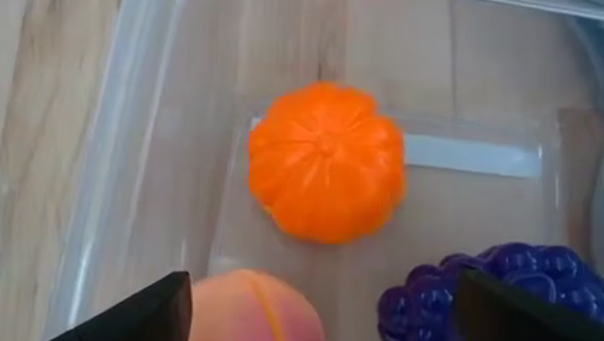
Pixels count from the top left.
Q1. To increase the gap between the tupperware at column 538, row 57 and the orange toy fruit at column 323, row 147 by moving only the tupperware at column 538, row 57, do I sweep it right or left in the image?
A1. right

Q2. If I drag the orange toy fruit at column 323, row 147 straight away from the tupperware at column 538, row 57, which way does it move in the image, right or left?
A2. left

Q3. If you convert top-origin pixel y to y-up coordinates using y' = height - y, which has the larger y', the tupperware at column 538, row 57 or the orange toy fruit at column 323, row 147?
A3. the tupperware

